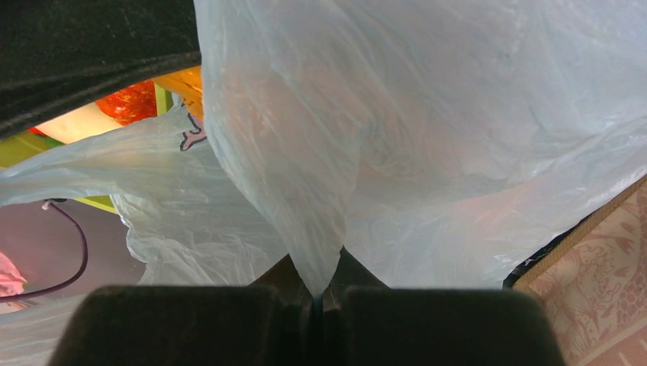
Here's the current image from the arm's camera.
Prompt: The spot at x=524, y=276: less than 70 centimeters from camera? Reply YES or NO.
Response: YES

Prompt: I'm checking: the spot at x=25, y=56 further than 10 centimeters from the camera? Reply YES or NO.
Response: NO

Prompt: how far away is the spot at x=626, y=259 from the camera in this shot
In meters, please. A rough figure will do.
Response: 0.27 meters

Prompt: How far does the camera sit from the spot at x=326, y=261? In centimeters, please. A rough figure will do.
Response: 10 centimeters

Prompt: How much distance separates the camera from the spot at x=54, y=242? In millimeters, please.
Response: 592 millimeters

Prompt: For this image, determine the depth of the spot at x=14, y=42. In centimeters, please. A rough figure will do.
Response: 7 centimeters

